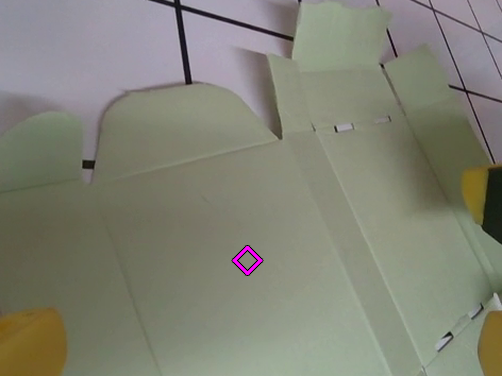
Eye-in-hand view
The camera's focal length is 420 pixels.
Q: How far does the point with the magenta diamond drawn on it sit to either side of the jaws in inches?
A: 0.4 inches left
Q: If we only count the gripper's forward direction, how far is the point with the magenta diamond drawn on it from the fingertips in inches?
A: 3.5 inches
